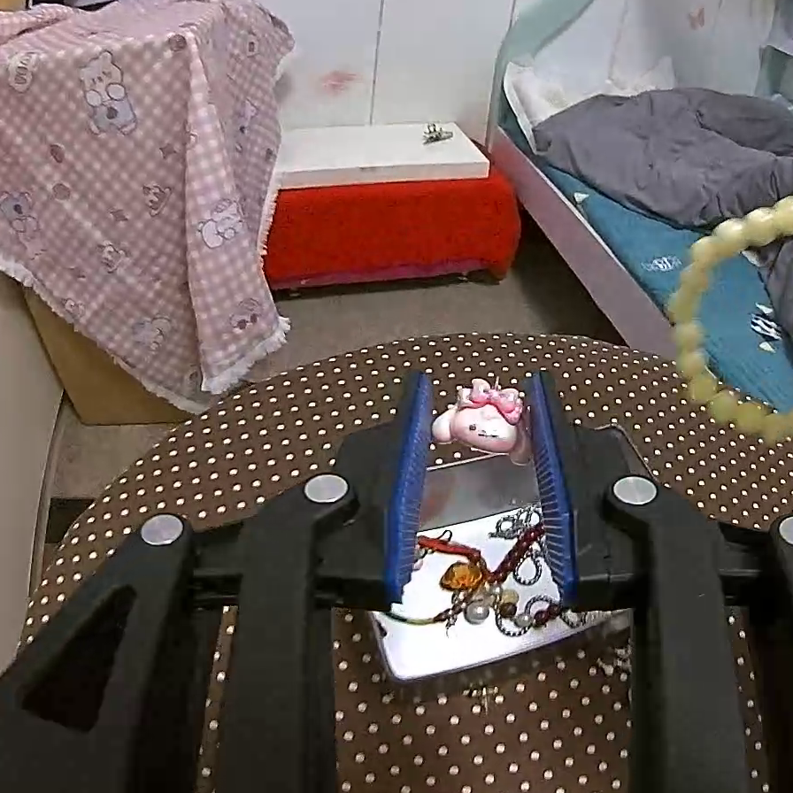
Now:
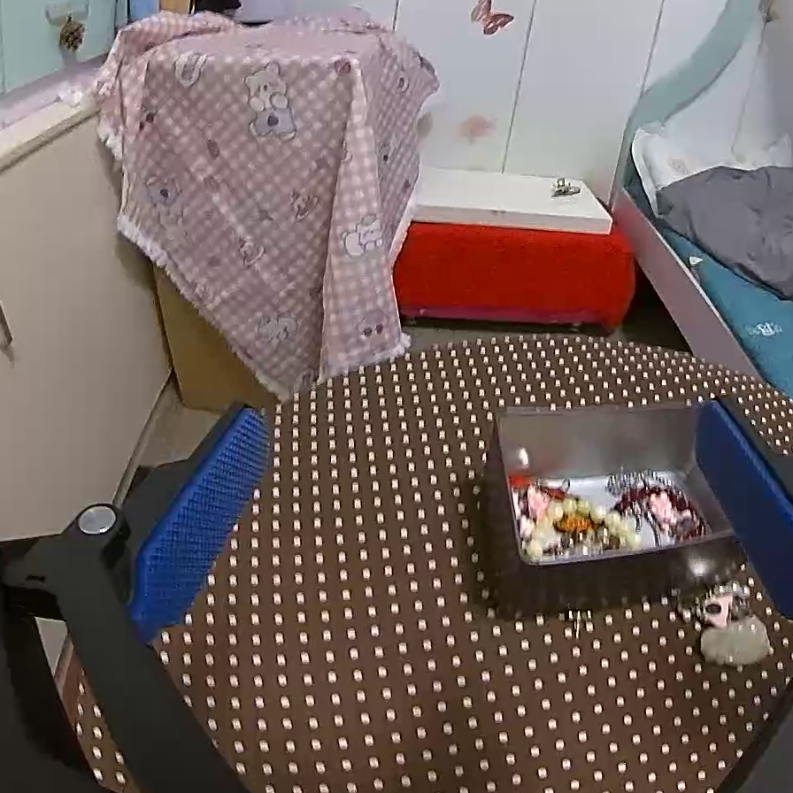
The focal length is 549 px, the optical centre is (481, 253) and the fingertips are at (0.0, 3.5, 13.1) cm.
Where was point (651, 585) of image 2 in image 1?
[564, 645]
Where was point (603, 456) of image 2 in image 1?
[483, 494]
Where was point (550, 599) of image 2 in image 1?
[445, 688]
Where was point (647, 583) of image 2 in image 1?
[554, 652]
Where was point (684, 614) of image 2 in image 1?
[606, 668]
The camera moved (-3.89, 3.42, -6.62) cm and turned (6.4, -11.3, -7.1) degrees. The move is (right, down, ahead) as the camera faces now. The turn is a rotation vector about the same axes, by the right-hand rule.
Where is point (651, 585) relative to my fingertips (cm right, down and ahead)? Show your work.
Match in image 1: (564, 645)
Lens distortion: too large to triangulate
Depth by eye ≈ 23.1 cm
Right of the camera ≈ 8.7 cm
Down from the camera ≈ 16.9 cm
From the fingertips = (right, down, depth) - fingertips = (8.7, 16.9, 23.1) - (0.0, 3.5, 13.1) = (8.7, 13.4, 10.0) cm
If I closed now, would that point be between the fingertips? no
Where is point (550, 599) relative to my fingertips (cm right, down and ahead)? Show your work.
Match in image 1: (445, 688)
Lens distortion: too large to triangulate
Depth by eye ≈ 22.1 cm
Right of the camera ≈ 3.3 cm
Down from the camera ≈ 16.5 cm
From the fingertips = (right, down, depth) - fingertips = (3.3, 16.5, 22.1) - (0.0, 3.5, 13.1) = (3.3, 13.0, 9.0) cm
If I closed now, would that point be between the fingertips? no
